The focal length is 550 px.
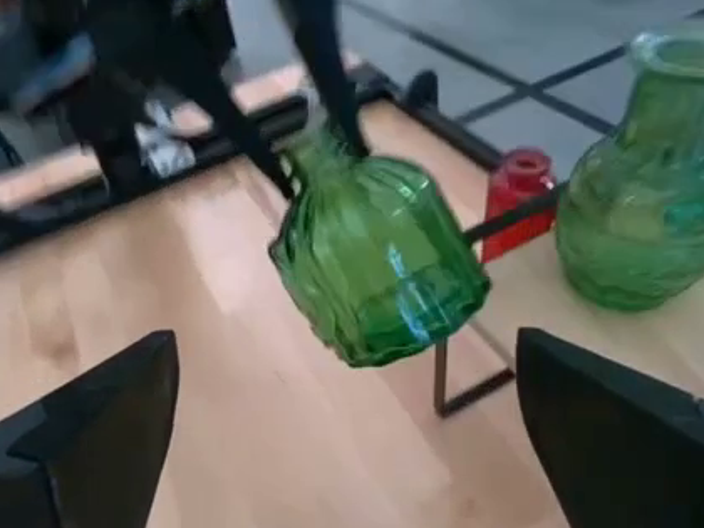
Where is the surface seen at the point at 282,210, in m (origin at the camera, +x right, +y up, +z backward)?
(-0.082, 0.062, -0.629)

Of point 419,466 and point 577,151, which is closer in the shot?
point 419,466

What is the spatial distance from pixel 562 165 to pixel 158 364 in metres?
1.99

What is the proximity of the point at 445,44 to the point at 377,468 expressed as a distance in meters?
2.54

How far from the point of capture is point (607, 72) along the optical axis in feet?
7.52

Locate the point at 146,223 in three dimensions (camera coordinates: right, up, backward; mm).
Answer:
(-249, 49, -637)

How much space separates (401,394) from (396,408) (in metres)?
0.01

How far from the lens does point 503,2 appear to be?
2.86m

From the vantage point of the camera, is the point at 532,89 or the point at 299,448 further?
the point at 532,89

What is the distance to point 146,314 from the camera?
533 millimetres

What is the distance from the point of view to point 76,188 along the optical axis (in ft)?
2.20

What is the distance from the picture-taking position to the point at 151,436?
0.09 meters

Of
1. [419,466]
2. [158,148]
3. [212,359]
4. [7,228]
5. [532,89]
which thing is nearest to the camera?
[419,466]

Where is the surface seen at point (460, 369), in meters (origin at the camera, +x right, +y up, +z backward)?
(0.088, -0.087, -0.463)

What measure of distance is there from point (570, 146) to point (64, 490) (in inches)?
83.05

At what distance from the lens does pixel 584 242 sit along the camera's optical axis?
298 mm

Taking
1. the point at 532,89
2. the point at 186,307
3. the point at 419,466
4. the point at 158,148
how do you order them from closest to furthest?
the point at 419,466, the point at 186,307, the point at 158,148, the point at 532,89

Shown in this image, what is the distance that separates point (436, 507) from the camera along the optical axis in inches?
15.22

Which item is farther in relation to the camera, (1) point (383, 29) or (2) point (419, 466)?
(1) point (383, 29)

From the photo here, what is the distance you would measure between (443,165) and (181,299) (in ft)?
1.10

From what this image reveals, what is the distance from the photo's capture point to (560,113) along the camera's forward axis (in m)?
2.13

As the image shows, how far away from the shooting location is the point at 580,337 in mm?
300

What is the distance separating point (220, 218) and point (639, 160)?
460mm
